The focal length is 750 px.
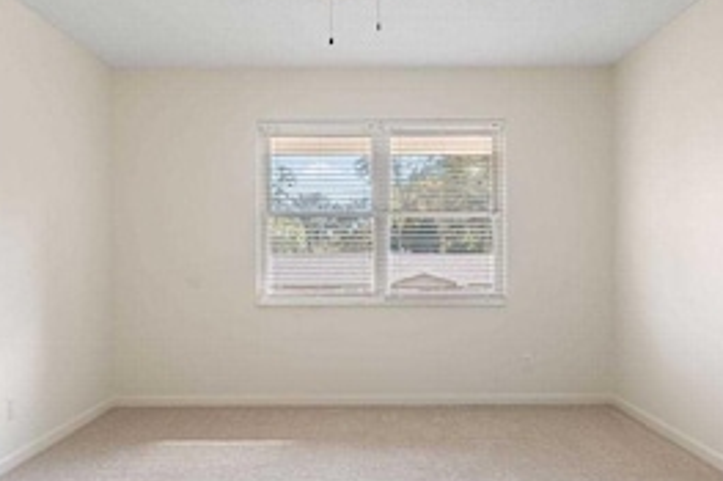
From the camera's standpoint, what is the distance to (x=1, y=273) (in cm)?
394

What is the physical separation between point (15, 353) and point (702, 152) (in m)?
3.92

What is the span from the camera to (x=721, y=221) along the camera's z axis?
395cm

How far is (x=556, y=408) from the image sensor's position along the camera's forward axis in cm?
541

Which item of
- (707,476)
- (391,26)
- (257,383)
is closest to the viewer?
(707,476)

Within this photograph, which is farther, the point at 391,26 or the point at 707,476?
the point at 391,26

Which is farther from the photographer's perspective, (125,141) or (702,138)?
(125,141)

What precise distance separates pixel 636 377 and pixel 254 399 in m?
2.69

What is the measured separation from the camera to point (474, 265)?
18.5 ft

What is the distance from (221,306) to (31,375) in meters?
1.54

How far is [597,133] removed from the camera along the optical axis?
5562 millimetres

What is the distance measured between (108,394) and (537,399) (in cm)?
313

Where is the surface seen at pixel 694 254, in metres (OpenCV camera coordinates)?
(1.90, 0.08, 4.30)

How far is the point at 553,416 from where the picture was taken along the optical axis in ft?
16.9

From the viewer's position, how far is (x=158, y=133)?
18.2ft

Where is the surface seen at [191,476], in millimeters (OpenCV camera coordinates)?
(-870, 1209, 3850)

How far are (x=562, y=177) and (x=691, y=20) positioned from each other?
1573mm

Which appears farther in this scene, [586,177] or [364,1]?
[586,177]

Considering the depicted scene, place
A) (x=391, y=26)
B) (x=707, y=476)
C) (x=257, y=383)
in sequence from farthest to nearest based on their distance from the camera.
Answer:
1. (x=257, y=383)
2. (x=391, y=26)
3. (x=707, y=476)

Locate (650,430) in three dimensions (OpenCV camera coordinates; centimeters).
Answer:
(182, 120, 476)

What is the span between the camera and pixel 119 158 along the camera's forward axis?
555cm

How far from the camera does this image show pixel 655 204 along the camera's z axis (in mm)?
4839

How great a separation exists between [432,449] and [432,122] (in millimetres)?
2431
